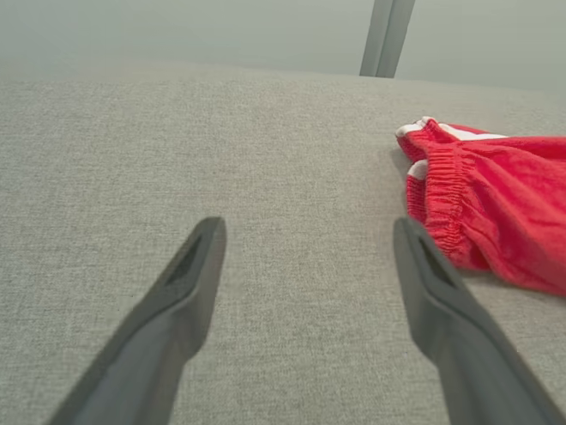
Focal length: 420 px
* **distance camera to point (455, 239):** 22 centimetres
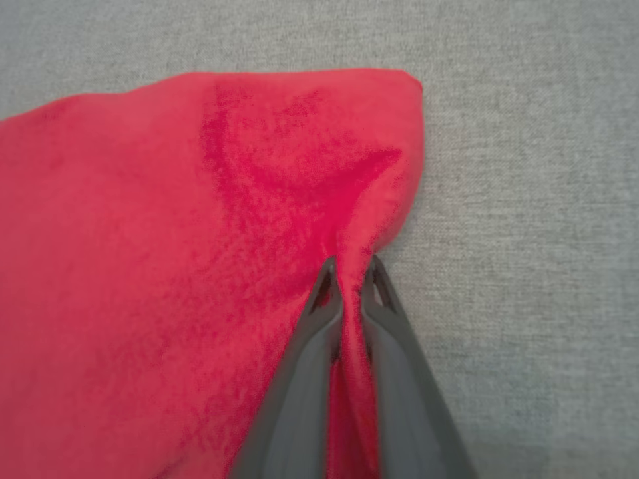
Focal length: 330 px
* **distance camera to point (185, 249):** 12 centimetres
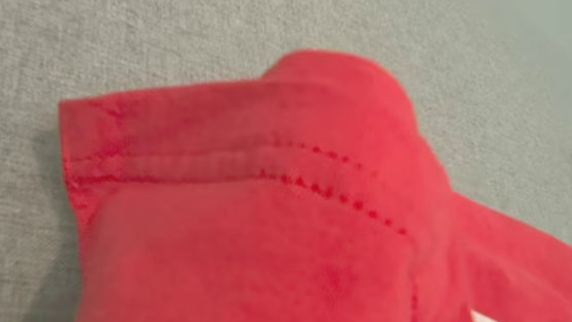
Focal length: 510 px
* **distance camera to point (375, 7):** 24 centimetres
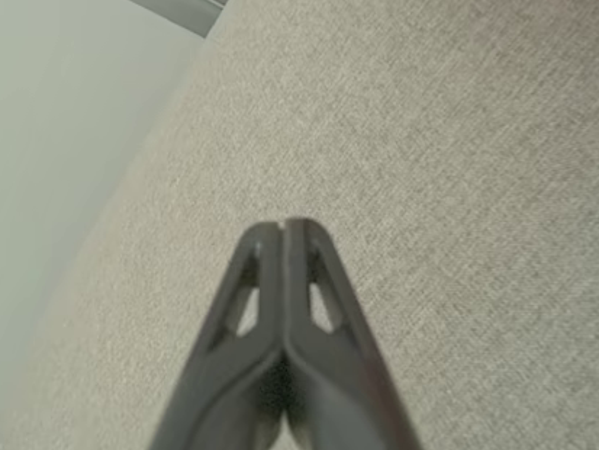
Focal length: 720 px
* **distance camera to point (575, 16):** 20 centimetres
